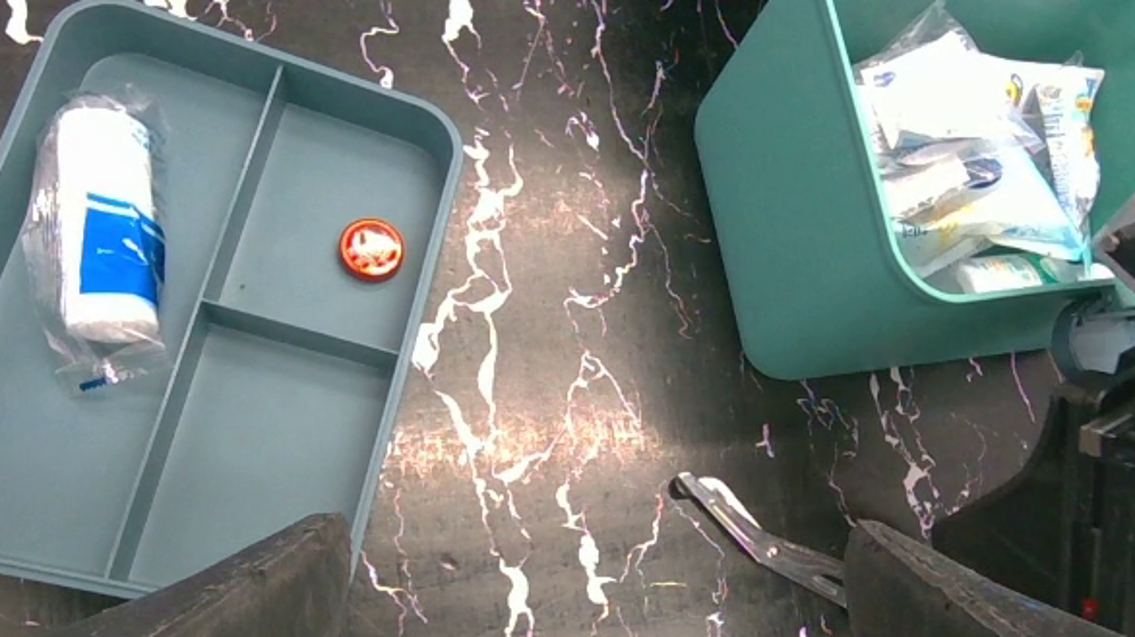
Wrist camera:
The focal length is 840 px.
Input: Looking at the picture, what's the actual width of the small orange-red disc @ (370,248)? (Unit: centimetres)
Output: 2.6 centimetres
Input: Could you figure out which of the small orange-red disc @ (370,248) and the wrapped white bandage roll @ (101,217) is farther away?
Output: The small orange-red disc
